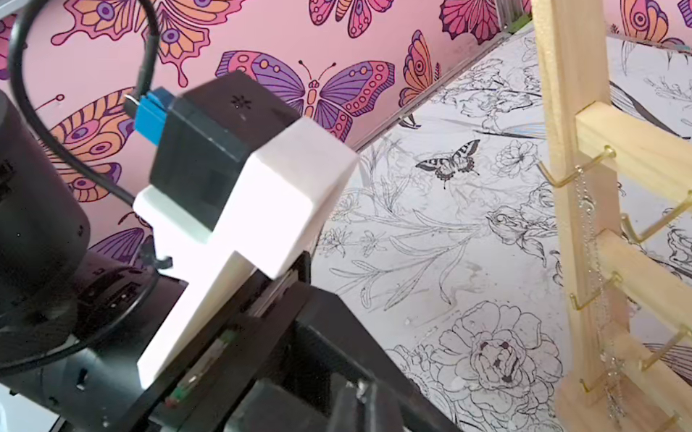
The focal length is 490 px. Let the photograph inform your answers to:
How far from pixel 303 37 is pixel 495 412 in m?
0.522

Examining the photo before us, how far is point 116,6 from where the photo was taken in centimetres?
57.9

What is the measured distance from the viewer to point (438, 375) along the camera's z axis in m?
0.476

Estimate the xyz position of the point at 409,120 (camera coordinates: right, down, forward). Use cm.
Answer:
(9.9, -14.2, 74.4)

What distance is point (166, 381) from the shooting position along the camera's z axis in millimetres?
169

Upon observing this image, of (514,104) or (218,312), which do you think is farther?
(514,104)

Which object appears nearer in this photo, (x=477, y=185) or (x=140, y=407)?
(x=140, y=407)

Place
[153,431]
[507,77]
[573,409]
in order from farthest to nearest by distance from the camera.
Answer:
[507,77] > [573,409] > [153,431]

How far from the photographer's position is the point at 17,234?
0.553ft

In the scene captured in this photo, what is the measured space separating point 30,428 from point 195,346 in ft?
1.032

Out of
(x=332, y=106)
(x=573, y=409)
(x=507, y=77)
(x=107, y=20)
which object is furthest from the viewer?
(x=332, y=106)

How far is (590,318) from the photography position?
317mm

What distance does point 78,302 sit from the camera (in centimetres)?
19.3

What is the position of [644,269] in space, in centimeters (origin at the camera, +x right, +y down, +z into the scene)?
(16.1, 2.5, 26.5)

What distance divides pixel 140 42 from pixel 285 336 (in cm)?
55.6

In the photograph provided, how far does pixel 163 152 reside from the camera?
14.8 centimetres

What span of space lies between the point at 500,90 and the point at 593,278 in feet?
1.515

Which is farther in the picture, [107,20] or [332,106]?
[332,106]

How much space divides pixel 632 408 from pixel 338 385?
0.311 metres

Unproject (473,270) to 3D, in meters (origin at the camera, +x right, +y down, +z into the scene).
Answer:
(0.136, 0.051, 0.528)

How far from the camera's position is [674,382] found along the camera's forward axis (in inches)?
11.98

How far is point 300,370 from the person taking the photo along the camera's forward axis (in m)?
0.183

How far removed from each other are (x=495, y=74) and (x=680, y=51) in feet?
0.807
